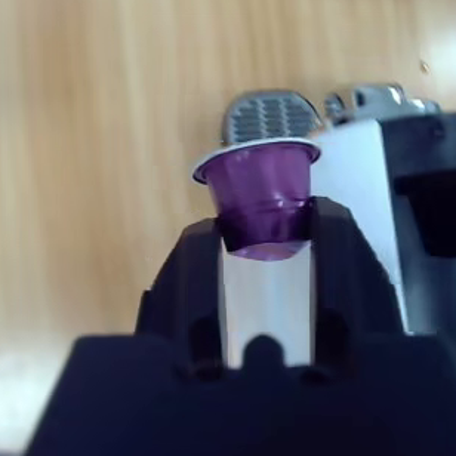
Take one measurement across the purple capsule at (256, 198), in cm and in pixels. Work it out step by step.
Real span ≈ 3.1 cm
Edges: (256, 141), (256, 258)
Apparent span = 258 − 141 = 117 px
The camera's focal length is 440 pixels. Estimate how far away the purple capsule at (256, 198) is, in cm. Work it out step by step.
Depth = focal length × real span / apparent span = 440 × 3.1 / 117 = 11.7 cm
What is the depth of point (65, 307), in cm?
33.5
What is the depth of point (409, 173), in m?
0.176
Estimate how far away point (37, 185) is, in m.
0.332
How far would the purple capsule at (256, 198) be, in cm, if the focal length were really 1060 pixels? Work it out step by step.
Depth = focal length × real span / apparent span = 1060 × 3.1 / 117 = 28.1 cm
